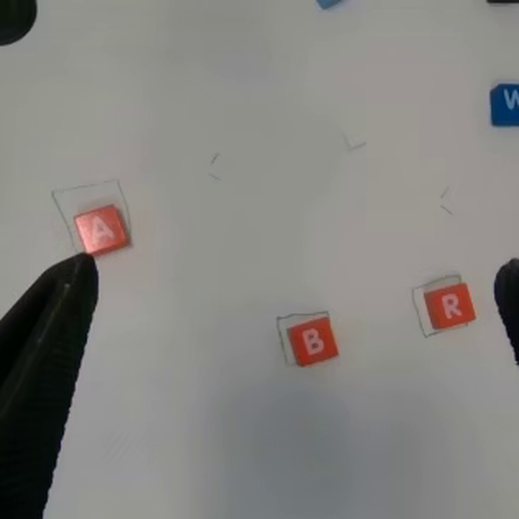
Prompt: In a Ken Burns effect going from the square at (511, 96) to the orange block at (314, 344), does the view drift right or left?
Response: left

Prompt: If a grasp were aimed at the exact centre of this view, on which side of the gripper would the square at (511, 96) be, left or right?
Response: right

